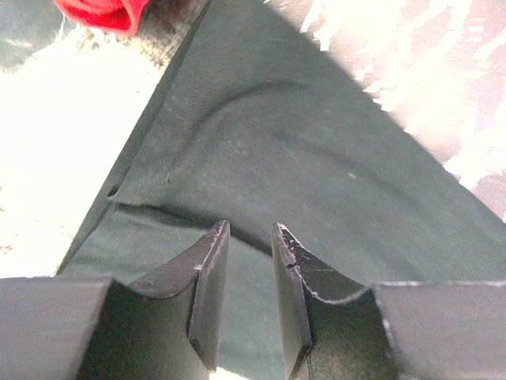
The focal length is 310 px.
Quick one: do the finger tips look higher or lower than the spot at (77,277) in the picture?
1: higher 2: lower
1
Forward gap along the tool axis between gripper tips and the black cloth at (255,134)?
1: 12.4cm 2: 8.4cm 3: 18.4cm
2
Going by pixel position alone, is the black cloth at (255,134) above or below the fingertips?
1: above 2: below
1
